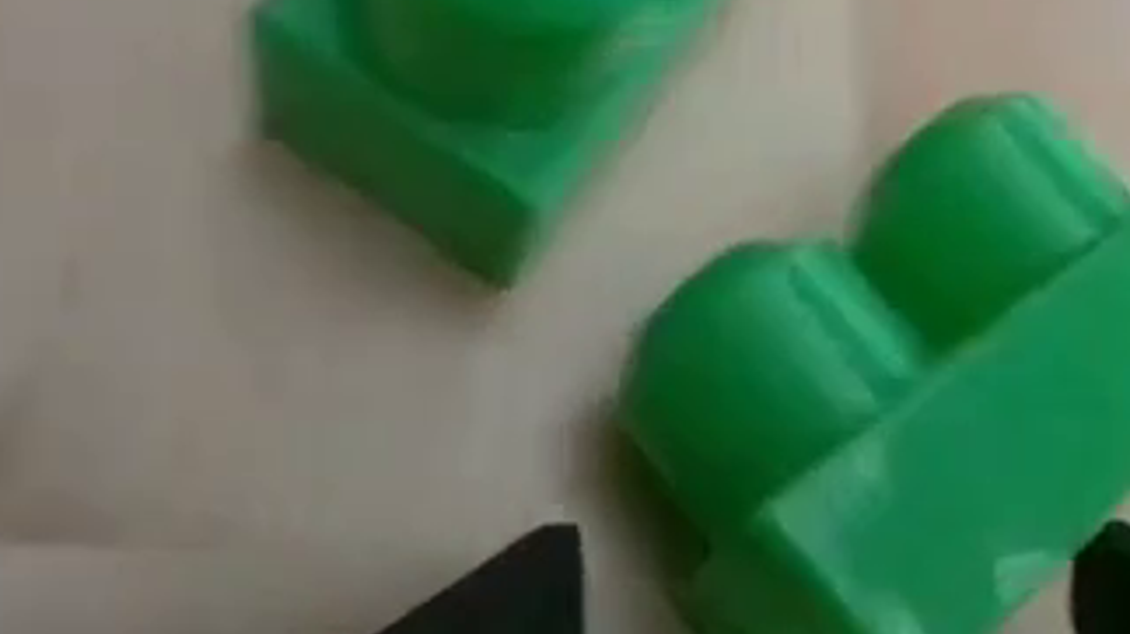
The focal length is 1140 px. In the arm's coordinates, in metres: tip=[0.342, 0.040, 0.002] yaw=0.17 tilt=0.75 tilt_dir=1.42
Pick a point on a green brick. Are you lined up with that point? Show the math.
Green brick: pixel (974, 397)
Where the gripper would land if it went straight down: (816, 573)
Error right in the picture ≈ 0.004 m
Error up in the picture ≈ 0.011 m
Picture right, in the arm's axes = (cos(yaw), sin(yaw)) = (cos(0.17), sin(0.17)) = (0.986, 0.169)
Picture up, in the arm's axes = (-sin(yaw), cos(yaw)) = (-0.169, 0.986)
Move = error right × picture right + error up × picture up = 0.004 × (0.986, 0.169) + 0.011 × (-0.169, 0.986) = (0.002, 0.012) m
Goal = tip + move = (0.342, 0.040) + (0.002, 0.012) = (0.344, 0.052) m
Length of the move = √(0.002² + 0.012²) = 0.012 m
Lined up (within 0.02 m)? 0.012 < 0.02, so yes
